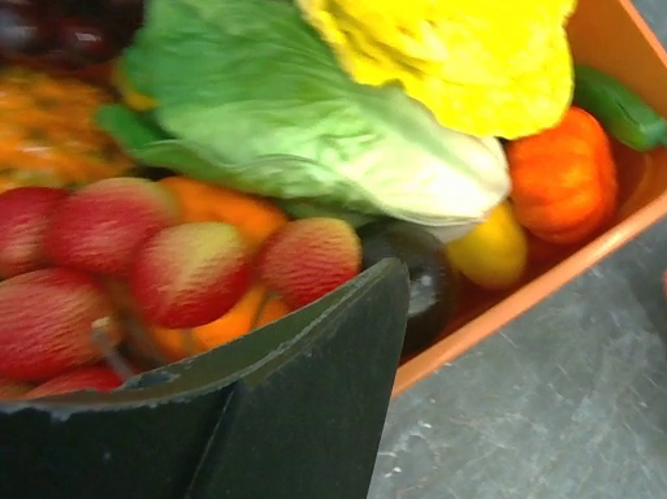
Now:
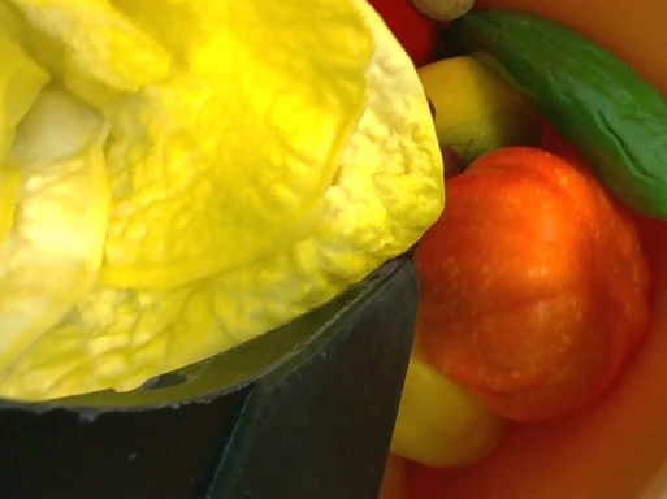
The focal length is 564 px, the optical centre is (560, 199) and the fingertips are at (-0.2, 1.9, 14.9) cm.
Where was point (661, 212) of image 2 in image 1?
[634, 142]
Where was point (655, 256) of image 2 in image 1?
[626, 178]
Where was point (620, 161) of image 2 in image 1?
[620, 115]
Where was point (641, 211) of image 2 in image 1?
[625, 143]
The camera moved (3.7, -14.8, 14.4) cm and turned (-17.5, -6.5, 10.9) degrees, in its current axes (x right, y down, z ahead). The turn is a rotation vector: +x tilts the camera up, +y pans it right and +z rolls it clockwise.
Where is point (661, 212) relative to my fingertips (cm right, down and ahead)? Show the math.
In image 1: (634, 142)
Lens distortion: small
Without the rotation = (634, 142) rotated by (17.5, 6.5, -10.9) degrees = (679, -68)
Parallax in y = -68 - 212 = -280 px
Pixels from centre = -68 - 199 = -267 px
Depth = (focal length × move down - pixels from centre × move ahead) / parallax = (564 × (-14.8) - (-267) × 14.4) / (-280) = (-8347.2 - (-3844.8)) / (-280) = -4502.4 / (-280) = 16.1 cm
Right of the camera = (x - centre x) × depth / focal length = (661 - 560) × 16.1 / 564 = 2.9 cm
Down from the camera = (y - centre y) × depth / focal length = (212 - 199) × 16.1 / 564 = 0.4 cm
Offset = (right, down, depth) - fingertips = (2.9, 0.4, 16.1) - (-0.2, 1.9, 14.9) = (3.1, -1.5, 1.2) cm
Between the fingers? no
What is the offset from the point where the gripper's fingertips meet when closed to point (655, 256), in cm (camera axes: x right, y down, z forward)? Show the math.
In image 1: (626, 178)
Lens distortion: small
Without the rotation = (626, 178) rotated by (17.5, 6.5, -10.9) degrees = (676, -24)
Parallax in y = -24 - 256 = -280 px
Pixels from centre = -24 - 199 = -223 px
Depth = (focal length × move down - pixels from centre × move ahead) / parallax = (564 × (-14.8) - (-223) × 14.4) / (-280) = (-8347.2 - (-3211.2)) / (-280) = -5136 / (-280) = 18.3 cm
Right of the camera = (x - centre x) × depth / focal length = (655 - 560) × 18.3 / 564 = 3.1 cm
Down from the camera = (y - centre y) × depth / focal length = (256 - 199) × 18.3 / 564 = 1.8 cm
Offset = (right, down, depth) - fingertips = (3.1, 1.8, 18.3) - (-0.2, 1.9, 14.9) = (3.3, -0.1, 3.4) cm
Between the fingers? no
